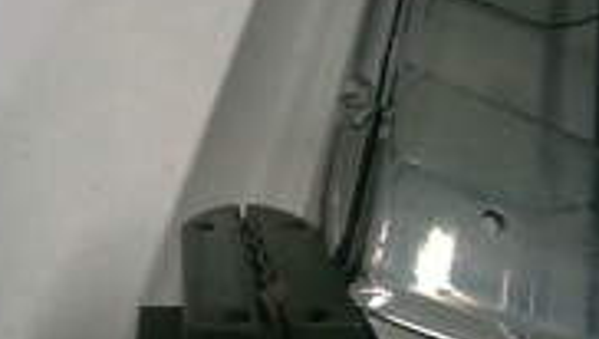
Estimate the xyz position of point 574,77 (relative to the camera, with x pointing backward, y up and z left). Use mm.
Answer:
(-198, 22, -68)

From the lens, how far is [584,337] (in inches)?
6.14

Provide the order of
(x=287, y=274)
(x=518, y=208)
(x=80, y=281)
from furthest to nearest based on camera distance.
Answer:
(x=518, y=208) → (x=80, y=281) → (x=287, y=274)

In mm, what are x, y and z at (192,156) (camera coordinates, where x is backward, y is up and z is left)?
(-150, 3, 23)

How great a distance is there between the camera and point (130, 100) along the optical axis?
0.499 ft

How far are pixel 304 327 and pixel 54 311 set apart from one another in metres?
0.063

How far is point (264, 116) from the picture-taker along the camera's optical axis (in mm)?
161

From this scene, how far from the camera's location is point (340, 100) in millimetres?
111

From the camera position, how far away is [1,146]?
136 mm

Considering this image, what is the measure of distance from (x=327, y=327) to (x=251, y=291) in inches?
0.47

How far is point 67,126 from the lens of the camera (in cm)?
14.3

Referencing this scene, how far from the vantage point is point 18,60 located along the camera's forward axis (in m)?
0.148

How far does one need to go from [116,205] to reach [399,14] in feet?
0.205

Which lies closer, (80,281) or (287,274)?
(287,274)

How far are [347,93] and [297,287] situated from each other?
0.036 m

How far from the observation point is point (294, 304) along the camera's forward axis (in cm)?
8.3

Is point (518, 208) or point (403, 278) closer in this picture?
point (403, 278)

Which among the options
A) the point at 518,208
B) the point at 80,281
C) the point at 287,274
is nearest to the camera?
the point at 287,274

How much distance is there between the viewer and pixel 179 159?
5.83 inches

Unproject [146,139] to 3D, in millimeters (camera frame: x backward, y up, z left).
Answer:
(-148, 6, 32)

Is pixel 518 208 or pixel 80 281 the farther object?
pixel 518 208

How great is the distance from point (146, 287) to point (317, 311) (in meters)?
0.058

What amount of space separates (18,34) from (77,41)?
0.51 inches
